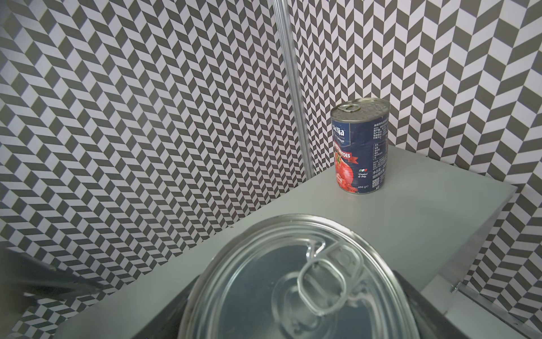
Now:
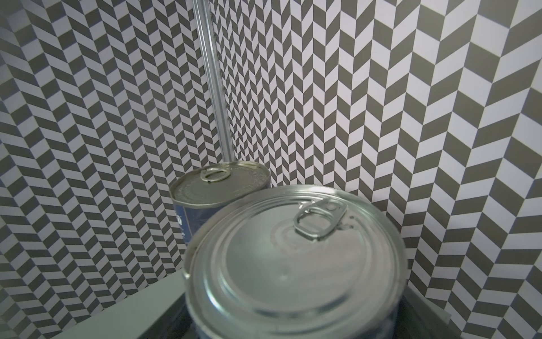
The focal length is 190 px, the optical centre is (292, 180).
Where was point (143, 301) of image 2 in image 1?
[300, 190]
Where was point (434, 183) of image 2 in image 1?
[515, 102]
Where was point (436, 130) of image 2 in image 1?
[526, 52]
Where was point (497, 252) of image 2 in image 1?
out of view
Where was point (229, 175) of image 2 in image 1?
[360, 107]
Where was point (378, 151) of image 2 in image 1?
[461, 80]
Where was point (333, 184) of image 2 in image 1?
[410, 117]
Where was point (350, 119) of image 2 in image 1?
[435, 53]
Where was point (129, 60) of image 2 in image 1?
[224, 34]
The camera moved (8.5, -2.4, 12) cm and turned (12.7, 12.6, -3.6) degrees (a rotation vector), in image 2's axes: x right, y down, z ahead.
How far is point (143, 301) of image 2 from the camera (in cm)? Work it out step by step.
Same point in image 1: (300, 190)
Lens distortion: small, but non-square pixels can throw off triangulation
Depth by eye ≈ 18.1 cm
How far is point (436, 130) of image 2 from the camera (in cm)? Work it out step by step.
Same point in image 1: (526, 52)
Lens distortion: small
Corrected for the turn = (526, 52) rotated by (-12.7, -12.6, 3.6) degrees = (432, 133)
Disparity in x = 432 - 436 = -4 px, too small to triangulate
Depth by eye ≈ 22.2 cm
